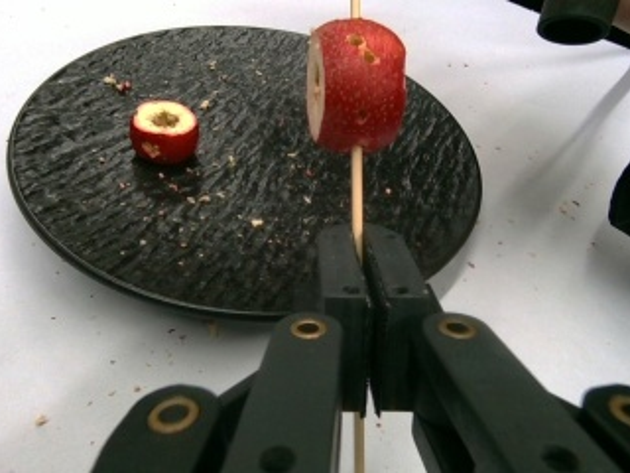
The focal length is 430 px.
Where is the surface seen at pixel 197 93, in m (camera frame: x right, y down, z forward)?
(-0.063, -0.077, 0.230)

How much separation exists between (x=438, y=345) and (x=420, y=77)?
282 millimetres

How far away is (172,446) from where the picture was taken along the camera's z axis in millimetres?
52

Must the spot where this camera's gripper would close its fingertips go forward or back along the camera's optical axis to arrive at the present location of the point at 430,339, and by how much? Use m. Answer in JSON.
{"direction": "back", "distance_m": 0.046}

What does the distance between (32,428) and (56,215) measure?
6.9cm

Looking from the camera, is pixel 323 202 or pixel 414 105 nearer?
pixel 323 202

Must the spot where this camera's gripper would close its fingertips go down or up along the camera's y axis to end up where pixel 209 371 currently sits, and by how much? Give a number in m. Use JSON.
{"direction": "down", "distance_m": 0.038}

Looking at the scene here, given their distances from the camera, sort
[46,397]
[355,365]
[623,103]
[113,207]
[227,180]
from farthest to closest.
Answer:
[623,103] → [227,180] → [113,207] → [46,397] → [355,365]

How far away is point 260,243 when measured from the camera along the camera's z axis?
0.168m

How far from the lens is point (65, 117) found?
19.0 centimetres

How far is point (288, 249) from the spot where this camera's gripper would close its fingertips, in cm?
5.7

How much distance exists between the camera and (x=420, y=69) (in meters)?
0.317

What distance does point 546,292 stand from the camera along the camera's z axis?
0.189 m

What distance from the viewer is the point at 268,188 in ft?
0.634

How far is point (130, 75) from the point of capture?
8.79 inches

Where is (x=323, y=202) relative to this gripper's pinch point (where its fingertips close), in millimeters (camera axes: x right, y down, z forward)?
(-5, -23, 79)

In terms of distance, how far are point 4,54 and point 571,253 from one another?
332mm

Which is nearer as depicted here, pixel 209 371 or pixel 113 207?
pixel 209 371

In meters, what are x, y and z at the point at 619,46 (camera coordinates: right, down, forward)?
(0.297, -0.185, 0.416)

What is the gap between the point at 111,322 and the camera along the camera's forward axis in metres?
0.149

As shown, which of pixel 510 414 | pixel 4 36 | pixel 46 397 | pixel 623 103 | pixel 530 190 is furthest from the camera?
pixel 623 103

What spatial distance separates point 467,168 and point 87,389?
0.181m

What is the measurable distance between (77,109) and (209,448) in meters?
0.192

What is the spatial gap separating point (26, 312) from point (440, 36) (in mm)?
361

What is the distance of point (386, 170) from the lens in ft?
0.694

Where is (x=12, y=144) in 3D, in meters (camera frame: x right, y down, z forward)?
(-0.119, -0.036, 0.166)

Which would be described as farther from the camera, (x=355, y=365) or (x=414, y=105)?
(x=414, y=105)
